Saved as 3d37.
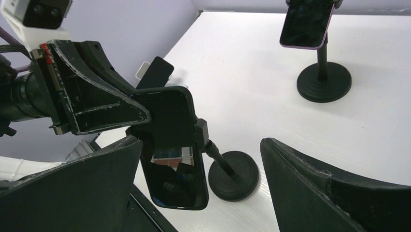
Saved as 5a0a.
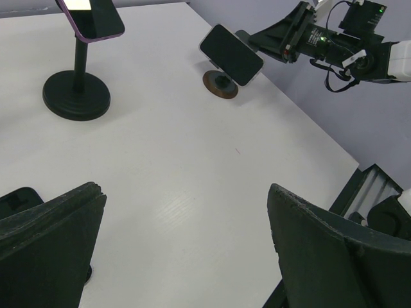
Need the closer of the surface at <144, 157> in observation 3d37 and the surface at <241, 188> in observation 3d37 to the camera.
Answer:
The surface at <144, 157> in observation 3d37.
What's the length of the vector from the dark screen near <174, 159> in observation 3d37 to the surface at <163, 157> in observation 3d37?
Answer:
1.4 cm.
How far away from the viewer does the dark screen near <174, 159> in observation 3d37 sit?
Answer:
23.3 cm.
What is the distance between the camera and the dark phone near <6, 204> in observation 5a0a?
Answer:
33.4 cm.
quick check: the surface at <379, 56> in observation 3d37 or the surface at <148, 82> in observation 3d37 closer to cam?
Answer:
The surface at <379, 56> in observation 3d37.
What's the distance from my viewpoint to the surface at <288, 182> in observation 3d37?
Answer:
10.3 cm.
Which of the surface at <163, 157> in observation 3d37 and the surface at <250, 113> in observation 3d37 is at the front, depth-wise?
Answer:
The surface at <163, 157> in observation 3d37.
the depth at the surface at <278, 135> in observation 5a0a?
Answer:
66.3 cm.
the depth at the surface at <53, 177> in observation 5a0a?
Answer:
38.8 cm.
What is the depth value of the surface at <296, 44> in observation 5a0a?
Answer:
53.9 cm.
